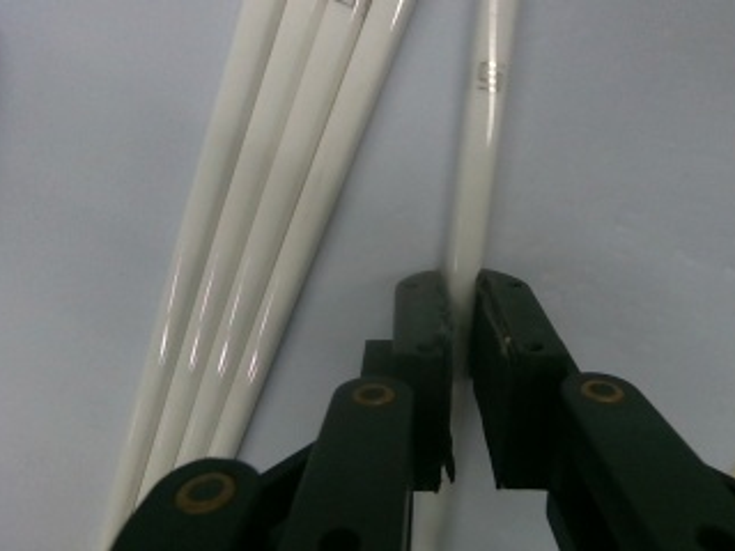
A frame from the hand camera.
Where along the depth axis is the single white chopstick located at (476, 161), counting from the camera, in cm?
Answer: About 10.1 centimeters.
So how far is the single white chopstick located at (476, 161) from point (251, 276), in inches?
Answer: ~2.1 inches
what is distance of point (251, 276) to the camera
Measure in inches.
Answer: The camera is 4.2 inches from point (251, 276).
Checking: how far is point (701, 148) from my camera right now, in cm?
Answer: About 9.6 centimeters from the camera.
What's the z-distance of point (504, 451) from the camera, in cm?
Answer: Point (504, 451) sits about 7.3 centimeters away.
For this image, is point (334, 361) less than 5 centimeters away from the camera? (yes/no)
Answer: no
